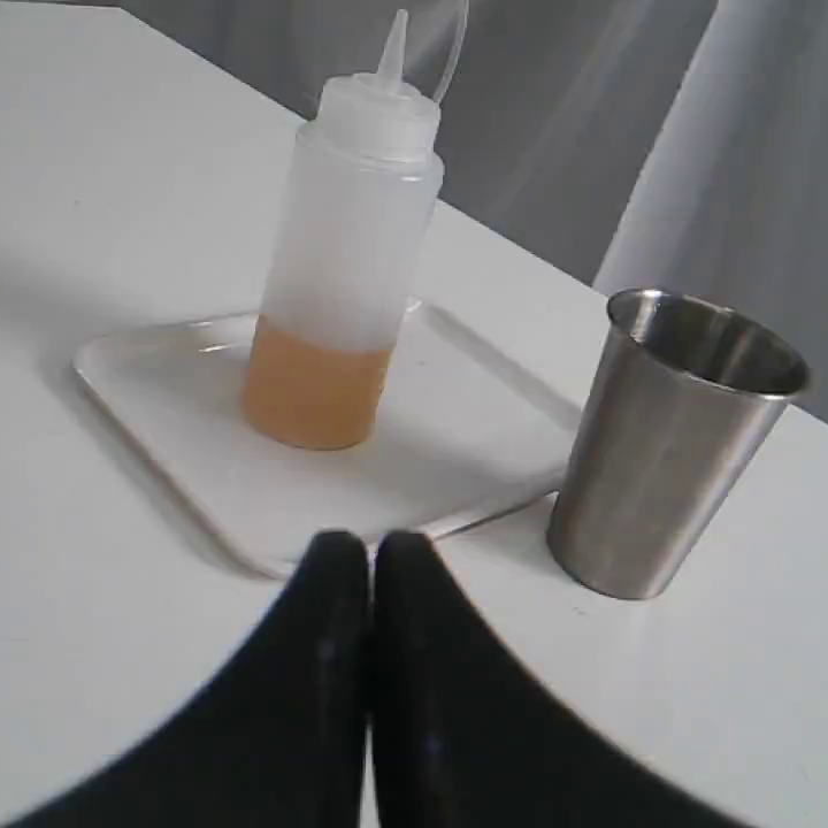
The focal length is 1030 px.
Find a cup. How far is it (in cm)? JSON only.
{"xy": [669, 443], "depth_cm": 43.6}
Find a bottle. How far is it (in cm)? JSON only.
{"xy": [343, 252], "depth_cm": 46.4}
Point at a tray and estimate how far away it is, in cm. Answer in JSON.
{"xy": [474, 438], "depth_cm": 57.8}
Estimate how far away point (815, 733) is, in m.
0.443
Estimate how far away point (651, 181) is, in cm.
135.5
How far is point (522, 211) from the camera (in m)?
1.564
